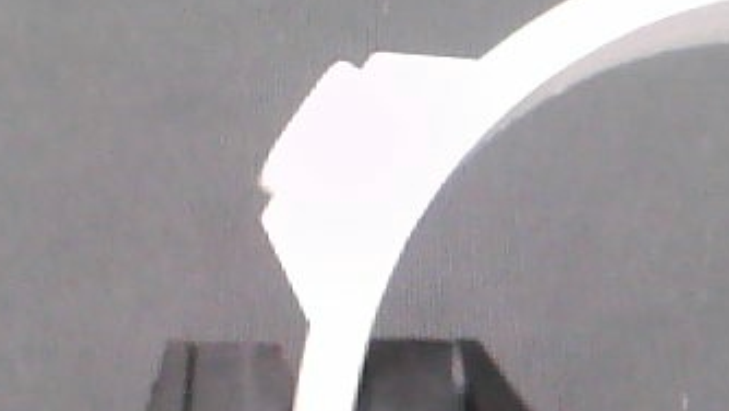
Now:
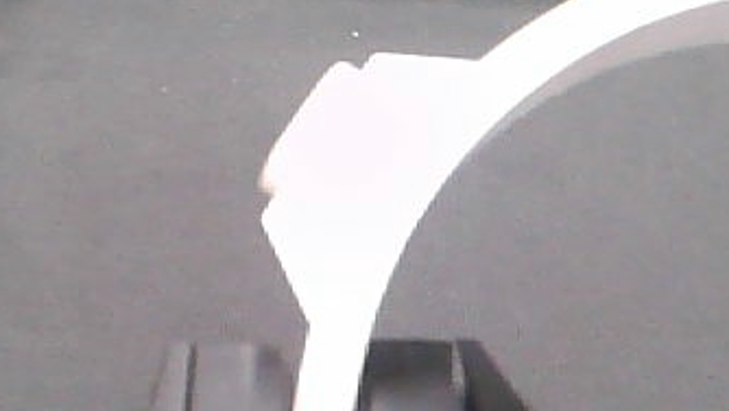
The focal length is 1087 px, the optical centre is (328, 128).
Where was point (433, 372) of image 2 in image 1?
on the gripper
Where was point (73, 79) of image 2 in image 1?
out of view
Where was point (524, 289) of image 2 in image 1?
hidden
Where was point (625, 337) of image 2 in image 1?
[696, 108]
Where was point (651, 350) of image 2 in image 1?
[727, 124]
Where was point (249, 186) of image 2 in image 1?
out of view
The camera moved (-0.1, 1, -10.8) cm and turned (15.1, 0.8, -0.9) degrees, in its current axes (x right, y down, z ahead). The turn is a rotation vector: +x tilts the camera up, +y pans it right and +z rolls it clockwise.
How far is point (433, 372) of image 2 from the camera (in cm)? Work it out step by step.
Match in image 1: it moves with the camera, so can't triangulate
Estimated depth ≈ 11.0 cm
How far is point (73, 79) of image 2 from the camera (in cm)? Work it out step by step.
Match in image 1: out of view, so can't triangulate
Estimated depth ≈ 78.8 cm
